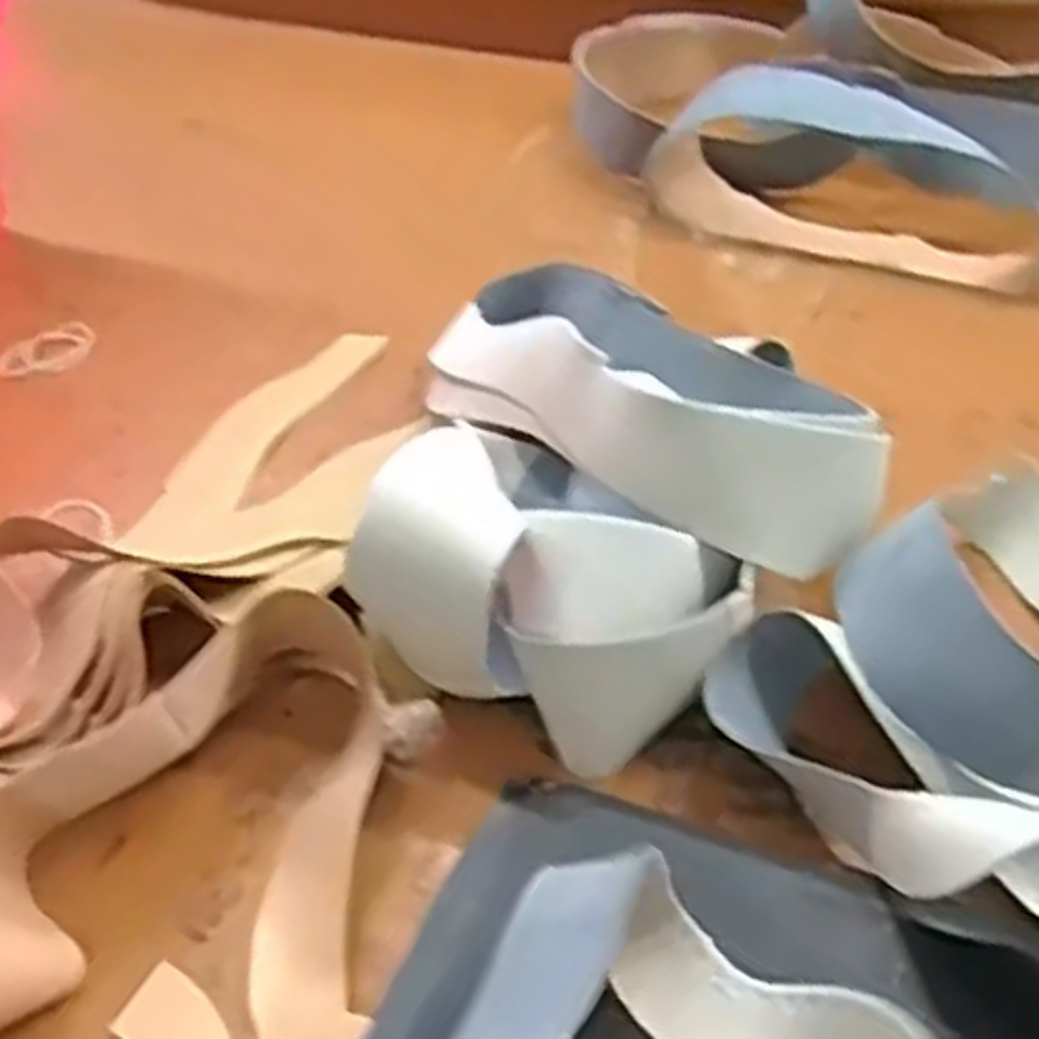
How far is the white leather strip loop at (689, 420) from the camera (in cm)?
59.8
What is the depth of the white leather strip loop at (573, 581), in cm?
50.1
